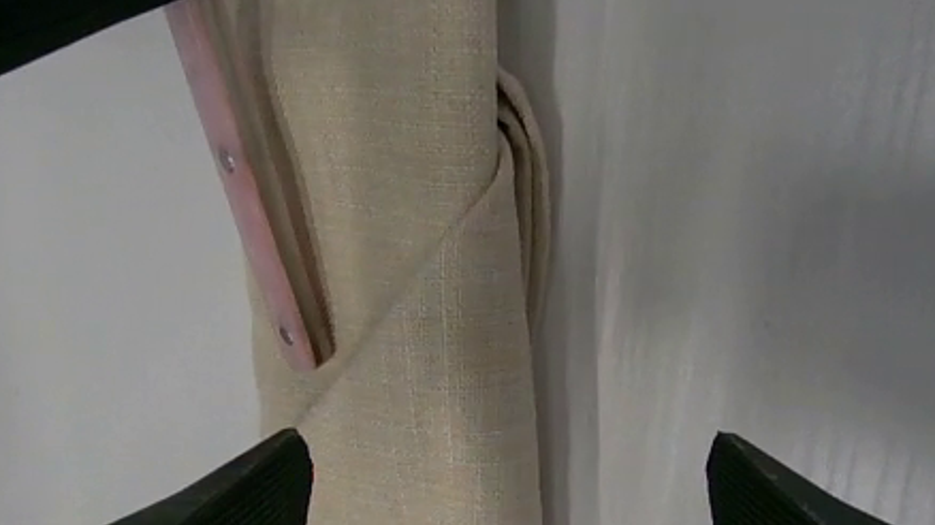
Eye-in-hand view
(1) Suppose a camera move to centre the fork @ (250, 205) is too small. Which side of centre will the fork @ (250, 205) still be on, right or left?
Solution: Left.
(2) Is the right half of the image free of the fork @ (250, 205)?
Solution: Yes.
